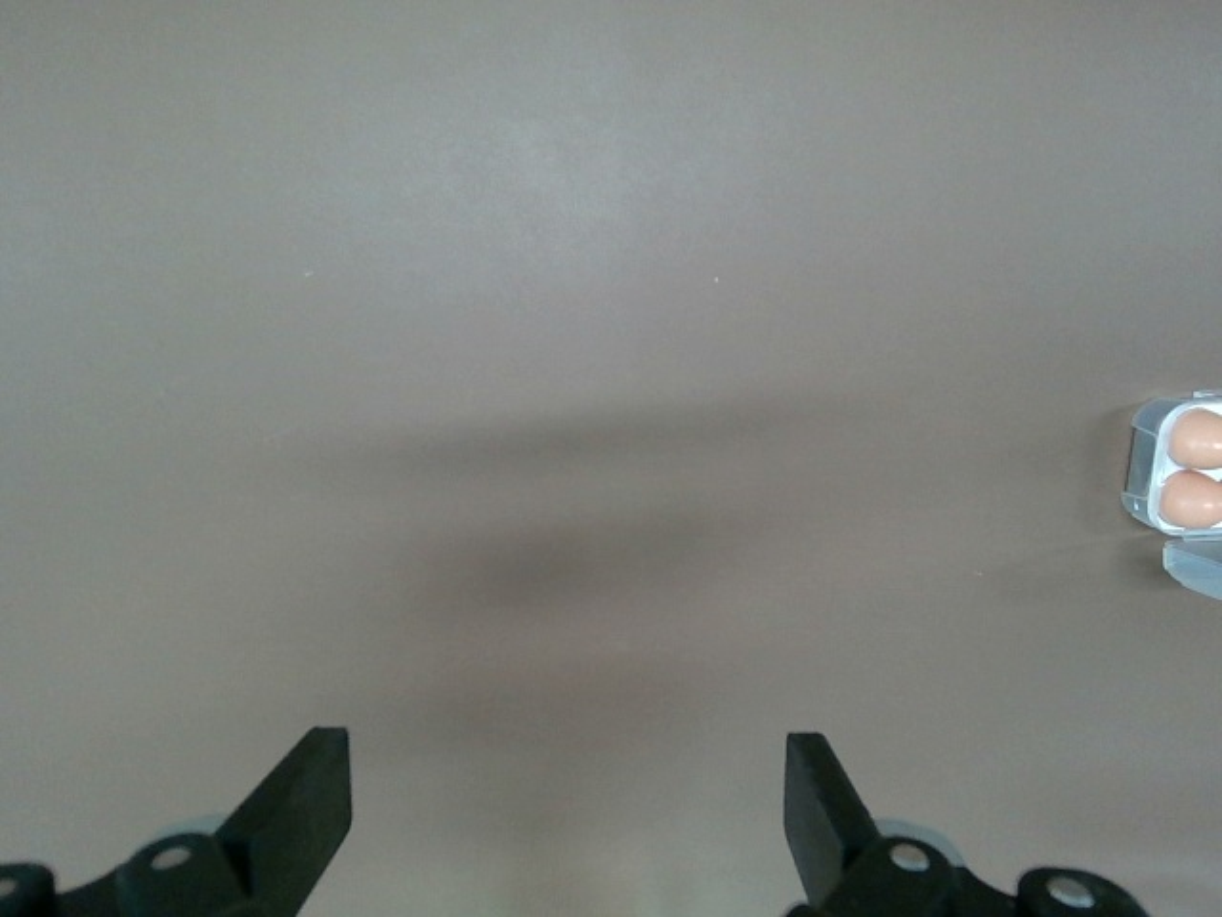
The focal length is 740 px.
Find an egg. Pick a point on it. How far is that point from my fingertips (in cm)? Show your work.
Where the fingertips would meet: at (570, 746), depth ≈ 16.4 cm
Egg: at (1194, 447), depth ≈ 51.5 cm
Forward = object depth - fingertip depth = 51.5 - 16.4 = 35.1 cm
Right of the fingertips ≈ 41.6 cm
Down from the fingertips ≈ -7.5 cm
Total distance = √(forward² + right² + down²) = √(35.1² + 41.6² + (-7.5)²) = 54.9 cm
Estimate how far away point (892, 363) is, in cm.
53.3
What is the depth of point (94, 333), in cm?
49.6
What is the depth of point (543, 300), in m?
0.508
